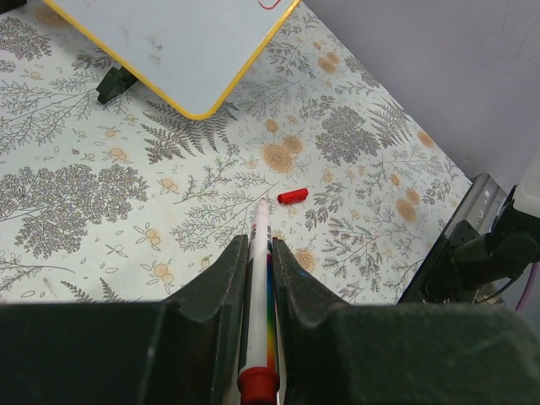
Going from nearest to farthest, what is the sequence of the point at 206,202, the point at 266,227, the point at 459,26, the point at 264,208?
the point at 266,227
the point at 264,208
the point at 206,202
the point at 459,26

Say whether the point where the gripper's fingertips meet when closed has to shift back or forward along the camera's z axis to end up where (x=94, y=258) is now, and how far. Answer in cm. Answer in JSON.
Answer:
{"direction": "forward", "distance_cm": 12.9}

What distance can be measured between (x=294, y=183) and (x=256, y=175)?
5.5 centimetres

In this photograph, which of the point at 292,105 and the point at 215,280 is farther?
the point at 292,105

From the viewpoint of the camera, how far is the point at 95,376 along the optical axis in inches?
1.16

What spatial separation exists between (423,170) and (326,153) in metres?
0.21

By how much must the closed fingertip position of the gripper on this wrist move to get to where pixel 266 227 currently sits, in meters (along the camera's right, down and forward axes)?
(0.003, -0.008, 0.003)

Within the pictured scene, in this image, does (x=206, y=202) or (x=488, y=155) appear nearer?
(x=206, y=202)

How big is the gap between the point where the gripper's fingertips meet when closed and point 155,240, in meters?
0.19

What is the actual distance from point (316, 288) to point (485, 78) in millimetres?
693

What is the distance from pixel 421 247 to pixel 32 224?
1.537 ft

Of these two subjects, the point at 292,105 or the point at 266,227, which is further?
the point at 292,105

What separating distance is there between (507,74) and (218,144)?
0.54 m

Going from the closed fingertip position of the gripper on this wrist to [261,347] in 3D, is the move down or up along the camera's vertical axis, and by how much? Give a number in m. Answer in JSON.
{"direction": "down", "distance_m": 0.019}

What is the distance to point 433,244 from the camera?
0.49 m

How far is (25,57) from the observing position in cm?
34.3

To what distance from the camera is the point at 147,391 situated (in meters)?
0.03

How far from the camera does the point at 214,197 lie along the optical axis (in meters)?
0.36

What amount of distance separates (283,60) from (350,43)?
0.26m

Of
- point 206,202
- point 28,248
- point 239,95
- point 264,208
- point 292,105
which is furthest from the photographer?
point 292,105

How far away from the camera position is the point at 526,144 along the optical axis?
0.61m

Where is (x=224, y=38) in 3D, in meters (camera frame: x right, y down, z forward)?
(-0.041, -0.177, 0.348)

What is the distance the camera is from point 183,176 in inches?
14.05

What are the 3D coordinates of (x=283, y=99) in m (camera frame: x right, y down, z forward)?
(0.030, -0.161, 0.501)

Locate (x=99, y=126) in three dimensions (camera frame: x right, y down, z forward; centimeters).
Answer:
(-17.0, -8.2, 34.2)

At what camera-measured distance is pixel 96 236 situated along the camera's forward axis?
0.945ft

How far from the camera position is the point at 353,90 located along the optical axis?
608 millimetres
